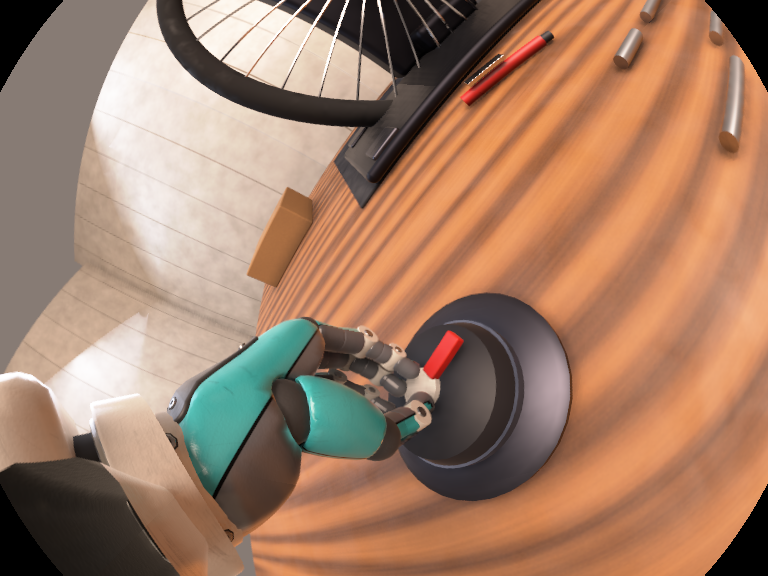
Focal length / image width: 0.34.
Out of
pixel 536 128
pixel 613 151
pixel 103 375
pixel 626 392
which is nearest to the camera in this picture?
pixel 626 392

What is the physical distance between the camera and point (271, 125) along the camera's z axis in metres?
1.287

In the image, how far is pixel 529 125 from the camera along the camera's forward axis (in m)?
0.161

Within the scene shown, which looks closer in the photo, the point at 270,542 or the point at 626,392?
the point at 626,392

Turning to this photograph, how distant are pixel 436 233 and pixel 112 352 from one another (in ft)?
7.140

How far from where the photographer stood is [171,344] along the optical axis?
4.940ft

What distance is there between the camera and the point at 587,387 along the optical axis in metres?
0.083

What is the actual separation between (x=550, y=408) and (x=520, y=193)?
13.5 cm

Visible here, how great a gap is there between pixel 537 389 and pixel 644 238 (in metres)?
0.090

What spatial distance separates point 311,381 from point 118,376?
6.763ft

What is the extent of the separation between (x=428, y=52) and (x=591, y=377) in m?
0.686

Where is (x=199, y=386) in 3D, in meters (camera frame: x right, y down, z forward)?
(-0.038, 0.021, 0.042)

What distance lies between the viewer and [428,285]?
0.197m

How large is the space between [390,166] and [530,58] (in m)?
0.247

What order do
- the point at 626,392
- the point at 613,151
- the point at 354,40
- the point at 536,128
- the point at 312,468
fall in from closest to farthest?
1. the point at 626,392
2. the point at 613,151
3. the point at 536,128
4. the point at 312,468
5. the point at 354,40

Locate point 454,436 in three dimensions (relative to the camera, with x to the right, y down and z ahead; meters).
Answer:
(0.029, 0.062, 0.094)

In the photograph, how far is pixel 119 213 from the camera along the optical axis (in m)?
1.181

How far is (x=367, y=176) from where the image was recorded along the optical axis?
0.343 meters

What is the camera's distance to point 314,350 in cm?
7.2

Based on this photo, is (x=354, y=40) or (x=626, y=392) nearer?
(x=626, y=392)

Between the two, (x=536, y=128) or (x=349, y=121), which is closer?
(x=536, y=128)

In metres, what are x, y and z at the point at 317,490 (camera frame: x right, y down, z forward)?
(-0.068, 0.206, 0.202)

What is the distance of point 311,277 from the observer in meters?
0.456
